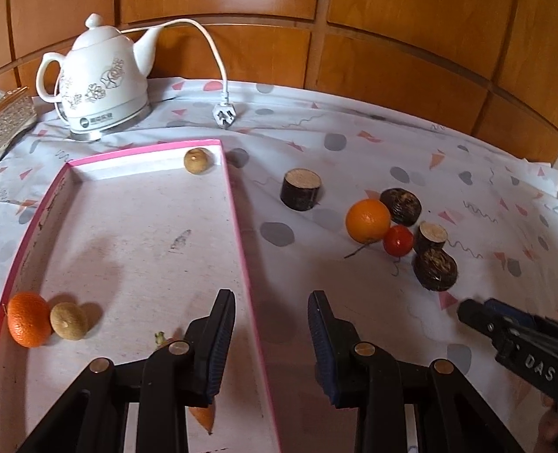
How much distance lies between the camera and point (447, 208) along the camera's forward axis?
0.303 metres

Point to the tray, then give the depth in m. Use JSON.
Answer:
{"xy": [121, 228], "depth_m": 0.208}

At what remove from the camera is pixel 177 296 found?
172 millimetres

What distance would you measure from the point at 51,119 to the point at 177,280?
20.09 inches

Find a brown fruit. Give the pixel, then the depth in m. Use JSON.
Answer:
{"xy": [69, 320], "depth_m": 0.122}

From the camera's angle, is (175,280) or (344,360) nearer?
(344,360)

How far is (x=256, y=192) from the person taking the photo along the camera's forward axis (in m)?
0.259

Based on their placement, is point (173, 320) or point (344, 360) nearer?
point (344, 360)

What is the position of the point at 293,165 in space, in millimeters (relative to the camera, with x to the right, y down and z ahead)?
(16, -69, 299)

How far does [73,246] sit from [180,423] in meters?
0.209

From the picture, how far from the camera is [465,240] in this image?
26.4 cm

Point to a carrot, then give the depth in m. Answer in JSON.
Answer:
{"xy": [203, 418], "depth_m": 0.114}

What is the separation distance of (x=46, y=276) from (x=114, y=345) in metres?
0.097

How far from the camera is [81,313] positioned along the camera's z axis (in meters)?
0.132

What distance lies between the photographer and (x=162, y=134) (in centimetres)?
30.9

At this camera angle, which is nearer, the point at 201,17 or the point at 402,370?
the point at 402,370

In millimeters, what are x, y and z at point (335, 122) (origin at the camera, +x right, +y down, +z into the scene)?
(91, -165, 400)

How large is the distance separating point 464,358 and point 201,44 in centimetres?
56.6

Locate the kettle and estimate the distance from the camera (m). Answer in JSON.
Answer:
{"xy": [102, 92], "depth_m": 0.282}

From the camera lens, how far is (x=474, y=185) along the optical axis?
0.350 metres

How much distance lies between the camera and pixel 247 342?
0.511ft
